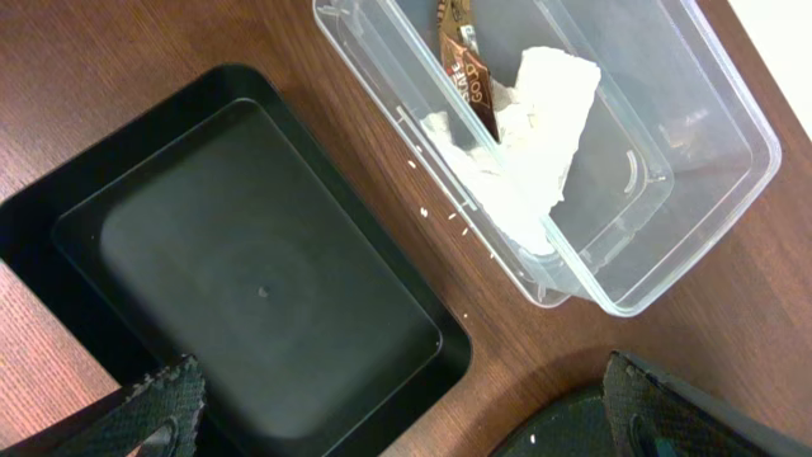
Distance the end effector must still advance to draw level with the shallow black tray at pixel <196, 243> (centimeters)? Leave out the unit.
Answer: 19.2
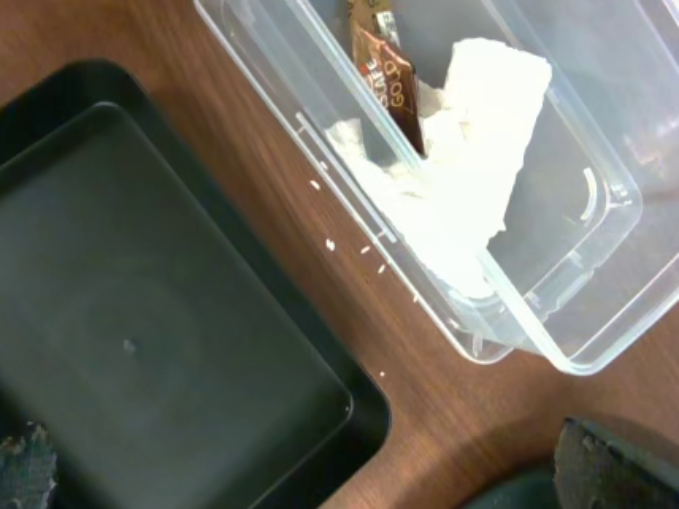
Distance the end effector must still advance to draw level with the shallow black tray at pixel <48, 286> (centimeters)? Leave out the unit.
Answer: 19.1
